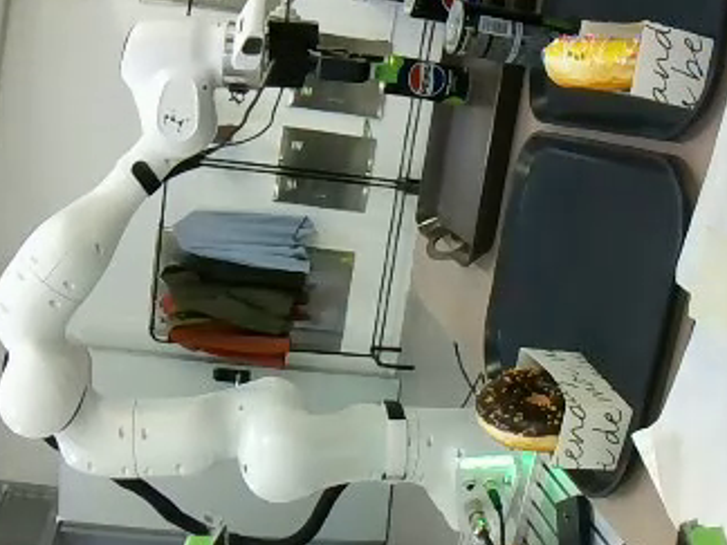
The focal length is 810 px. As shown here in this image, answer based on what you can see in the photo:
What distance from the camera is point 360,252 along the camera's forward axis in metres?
4.201

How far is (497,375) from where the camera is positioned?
2.085 ft

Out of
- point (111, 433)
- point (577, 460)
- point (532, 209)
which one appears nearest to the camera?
point (577, 460)

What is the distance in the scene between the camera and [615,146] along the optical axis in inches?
24.97

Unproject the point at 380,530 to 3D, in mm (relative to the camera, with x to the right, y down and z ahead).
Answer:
(83, 1487, 4531)

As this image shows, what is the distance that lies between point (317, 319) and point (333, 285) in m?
0.195

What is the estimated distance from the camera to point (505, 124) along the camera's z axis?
89.1 cm

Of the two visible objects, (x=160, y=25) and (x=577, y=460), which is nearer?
(x=577, y=460)

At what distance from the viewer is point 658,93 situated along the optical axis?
1.674ft

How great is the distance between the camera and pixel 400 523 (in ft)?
13.582

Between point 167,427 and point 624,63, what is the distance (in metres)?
0.703

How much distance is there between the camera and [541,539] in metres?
1.017

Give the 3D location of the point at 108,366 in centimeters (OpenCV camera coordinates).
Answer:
(-135.9, 48.6, 416.2)

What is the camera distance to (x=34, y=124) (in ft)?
12.846

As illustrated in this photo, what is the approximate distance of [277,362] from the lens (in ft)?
13.690

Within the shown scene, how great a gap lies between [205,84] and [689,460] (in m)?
0.736

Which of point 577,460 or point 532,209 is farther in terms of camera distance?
point 532,209

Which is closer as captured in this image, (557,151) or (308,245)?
(557,151)

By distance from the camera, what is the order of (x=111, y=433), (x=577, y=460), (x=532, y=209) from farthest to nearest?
(x=111, y=433) → (x=532, y=209) → (x=577, y=460)

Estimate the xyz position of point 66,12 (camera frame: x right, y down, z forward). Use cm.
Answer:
(-153.4, -133.5, 384.2)

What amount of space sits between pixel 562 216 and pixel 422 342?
3.373m

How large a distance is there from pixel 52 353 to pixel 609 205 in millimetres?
636

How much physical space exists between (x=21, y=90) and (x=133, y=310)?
1.291 metres
